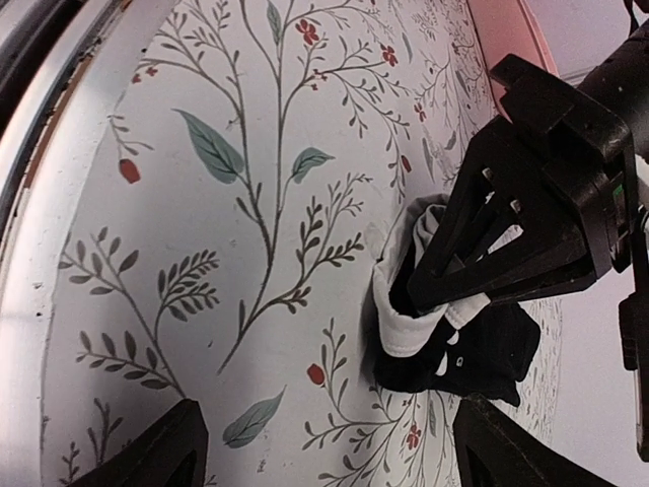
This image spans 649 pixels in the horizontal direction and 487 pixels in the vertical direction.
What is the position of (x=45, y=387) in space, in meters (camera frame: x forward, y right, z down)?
(0.068, -0.078, 0.041)

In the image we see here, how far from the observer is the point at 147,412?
88 millimetres

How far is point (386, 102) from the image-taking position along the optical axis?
0.653 ft

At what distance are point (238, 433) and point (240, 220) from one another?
0.253 ft

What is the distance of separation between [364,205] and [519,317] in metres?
0.182

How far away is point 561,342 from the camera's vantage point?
20.60 inches

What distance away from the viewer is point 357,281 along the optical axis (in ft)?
0.521

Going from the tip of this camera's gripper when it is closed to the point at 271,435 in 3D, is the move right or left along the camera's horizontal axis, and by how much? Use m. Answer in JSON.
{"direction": "left", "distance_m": 0.022}

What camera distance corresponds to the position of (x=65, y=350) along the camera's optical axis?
0.075 metres

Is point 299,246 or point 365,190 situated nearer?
point 299,246

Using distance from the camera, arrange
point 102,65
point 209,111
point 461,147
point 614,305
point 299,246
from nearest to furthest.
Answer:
point 102,65 < point 209,111 < point 299,246 < point 461,147 < point 614,305

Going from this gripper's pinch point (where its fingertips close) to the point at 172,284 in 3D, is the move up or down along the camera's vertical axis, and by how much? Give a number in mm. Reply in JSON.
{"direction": "up", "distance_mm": 39}

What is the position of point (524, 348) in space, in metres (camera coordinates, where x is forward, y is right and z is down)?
(0.257, 0.173, 0.093)

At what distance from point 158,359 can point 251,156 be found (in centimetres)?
8.0

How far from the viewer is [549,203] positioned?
0.099 metres

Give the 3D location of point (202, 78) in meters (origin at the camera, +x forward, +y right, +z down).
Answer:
(0.116, -0.047, -0.062)

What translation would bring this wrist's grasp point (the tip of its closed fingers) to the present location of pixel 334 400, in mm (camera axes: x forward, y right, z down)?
(46, 2, 17)

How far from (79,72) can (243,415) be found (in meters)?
0.134

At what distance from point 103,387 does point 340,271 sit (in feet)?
0.345

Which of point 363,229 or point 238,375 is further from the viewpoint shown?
point 363,229

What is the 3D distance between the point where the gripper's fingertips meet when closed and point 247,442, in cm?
4.0

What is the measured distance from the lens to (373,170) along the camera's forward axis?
0.178m

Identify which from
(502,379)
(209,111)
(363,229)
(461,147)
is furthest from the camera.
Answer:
(461,147)

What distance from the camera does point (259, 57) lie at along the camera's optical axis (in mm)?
135

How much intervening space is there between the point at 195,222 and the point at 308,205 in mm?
52

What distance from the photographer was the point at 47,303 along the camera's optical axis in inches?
2.88

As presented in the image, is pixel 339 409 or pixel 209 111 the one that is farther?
pixel 339 409
